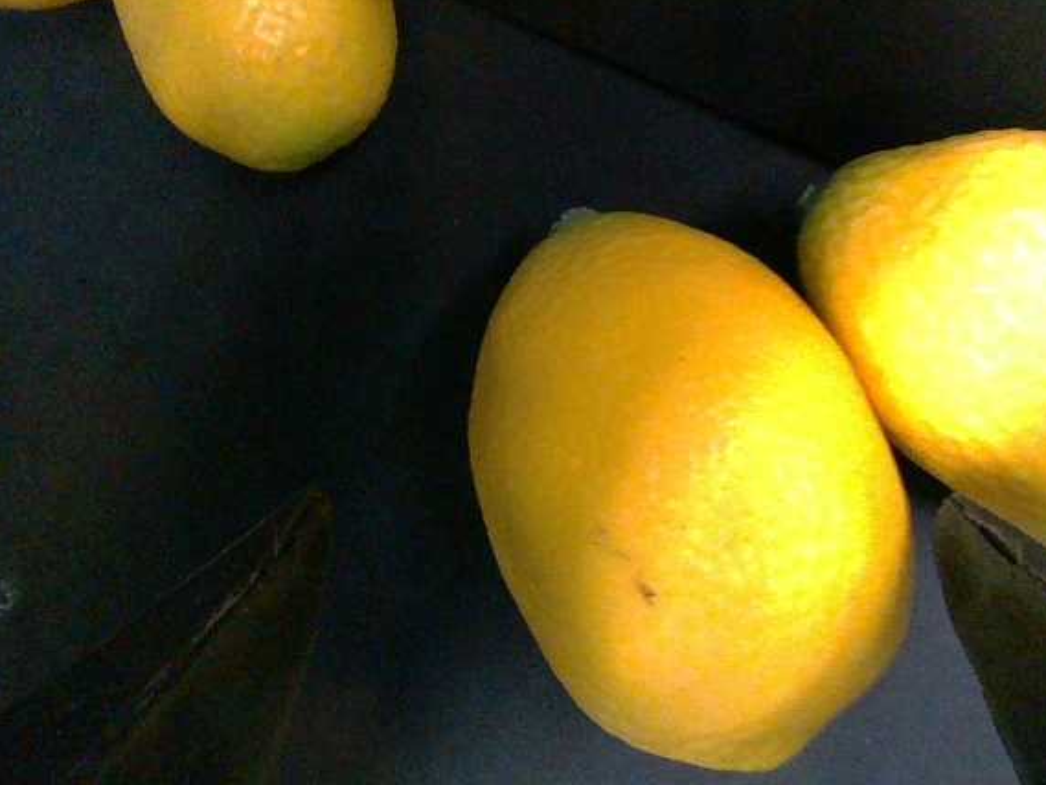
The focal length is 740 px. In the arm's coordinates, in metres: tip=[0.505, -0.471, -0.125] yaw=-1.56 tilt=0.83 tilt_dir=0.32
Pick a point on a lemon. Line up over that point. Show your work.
Lemon: at (692, 493)
Where the gripper would land: (629, 516)
Offset right in the picture ≈ 0.011 m
Offset up in the picture ≈ 0.003 m
Picture right, in the arm's axes = (cos(yaw), sin(yaw)) = (cos(-1.56), sin(-1.56)) = (0.011, -1.000)
Picture up, in the arm's axes = (-sin(yaw), cos(yaw)) = (1.000, 0.011)
Move = offset right × picture right + offset up × picture up = 0.011 × (0.011, -1.000) + 0.003 × (1.000, 0.011) = (0.003, -0.011) m
Target = tip + move = (0.505, -0.471) + (0.003, -0.011) = (0.508, -0.482) m
Length of the move = √(0.003² + (-0.011)²) = 0.011 m
Already lined up (within 0.02 m)? 0.011 < 0.02, so yes
